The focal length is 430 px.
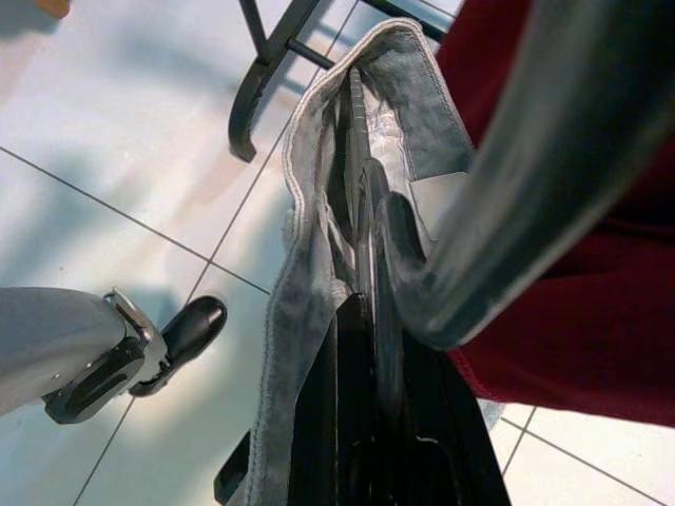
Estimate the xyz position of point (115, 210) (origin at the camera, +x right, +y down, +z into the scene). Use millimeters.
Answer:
(-354, -57, 669)

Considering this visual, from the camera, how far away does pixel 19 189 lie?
0.672 meters

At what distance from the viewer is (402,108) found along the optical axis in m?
0.142

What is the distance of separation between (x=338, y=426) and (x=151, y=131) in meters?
0.718

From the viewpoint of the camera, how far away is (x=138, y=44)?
0.693 meters

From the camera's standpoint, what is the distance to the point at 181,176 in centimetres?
67.4

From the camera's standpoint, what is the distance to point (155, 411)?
0.641 meters

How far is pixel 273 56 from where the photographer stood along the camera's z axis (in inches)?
21.76

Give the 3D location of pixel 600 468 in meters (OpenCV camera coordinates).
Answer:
(0.416, 0.351, 0.653)

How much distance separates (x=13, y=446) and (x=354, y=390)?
0.798 metres

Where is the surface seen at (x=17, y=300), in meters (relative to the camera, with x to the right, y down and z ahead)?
(-0.215, 0.037, 0.280)

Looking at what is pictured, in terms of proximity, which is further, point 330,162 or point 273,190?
point 273,190

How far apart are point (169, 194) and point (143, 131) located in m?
0.114

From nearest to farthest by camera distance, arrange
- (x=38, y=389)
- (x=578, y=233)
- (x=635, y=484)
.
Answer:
(x=578, y=233)
(x=38, y=389)
(x=635, y=484)

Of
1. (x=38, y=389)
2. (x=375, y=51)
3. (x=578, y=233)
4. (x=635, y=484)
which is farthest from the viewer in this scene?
(x=635, y=484)

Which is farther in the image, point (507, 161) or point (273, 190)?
point (273, 190)

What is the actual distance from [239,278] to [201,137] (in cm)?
23.8

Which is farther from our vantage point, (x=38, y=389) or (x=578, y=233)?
(x=38, y=389)

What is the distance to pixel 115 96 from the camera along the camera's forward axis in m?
0.686

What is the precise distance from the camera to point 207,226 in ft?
2.192

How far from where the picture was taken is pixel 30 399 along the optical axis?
29.4 centimetres

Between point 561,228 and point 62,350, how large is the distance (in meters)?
0.335
